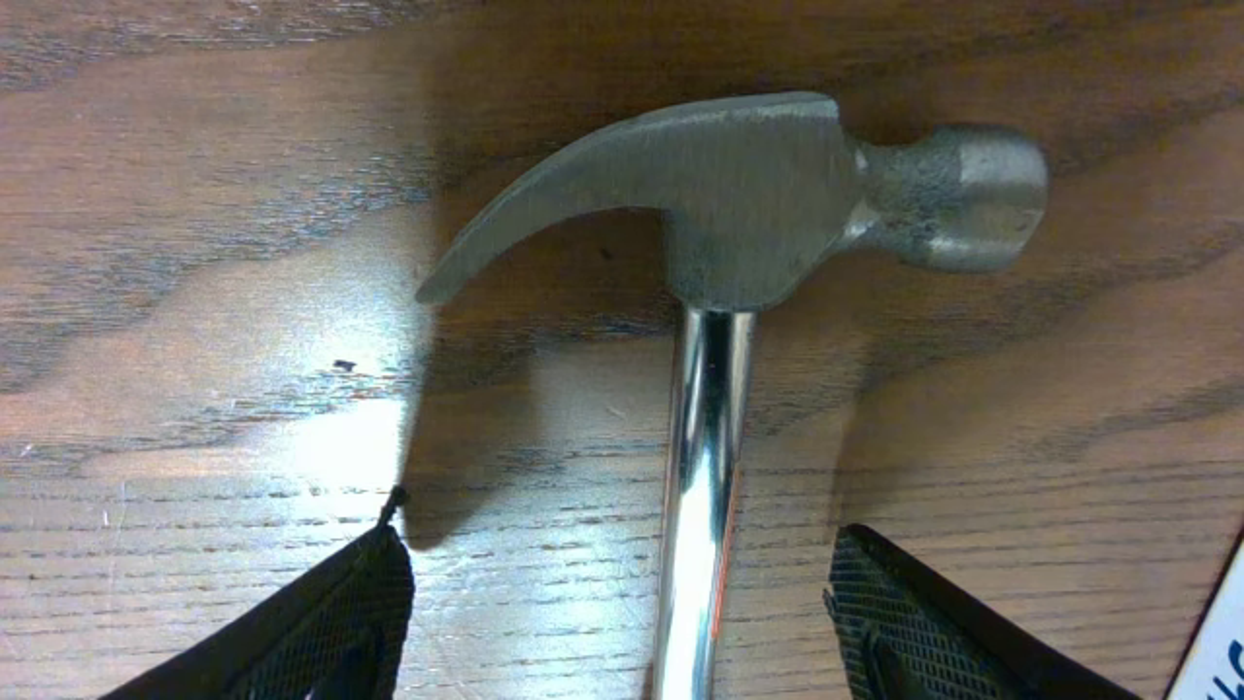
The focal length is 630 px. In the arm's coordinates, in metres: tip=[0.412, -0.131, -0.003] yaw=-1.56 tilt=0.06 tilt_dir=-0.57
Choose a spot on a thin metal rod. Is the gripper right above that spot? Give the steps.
Thin metal rod: pixel (714, 349)
Where the gripper would land: (613, 544)
Gap right in the image: about 0.012 m
Gap up in the image: about 0.038 m
Image right, in the arm's axes = (cos(yaw), sin(yaw)) = (cos(-1.56), sin(-1.56)) = (0.011, -1.000)
Image up, in the arm's axes = (-sin(yaw), cos(yaw)) = (1.000, 0.011)
Move = gap right * image right + gap up * image up = 0.012 * (0.011, -1.000) + 0.038 * (1.000, 0.011) = (0.038, -0.012) m
Target = tip + move = (0.412, -0.131) + (0.038, -0.012) = (0.450, -0.143) m
Length of the move = sqrt(0.038^2 + (-0.012)^2) = 0.040 m
Lined up (within 0.02 m)? 0.040 >= 0.02, so no
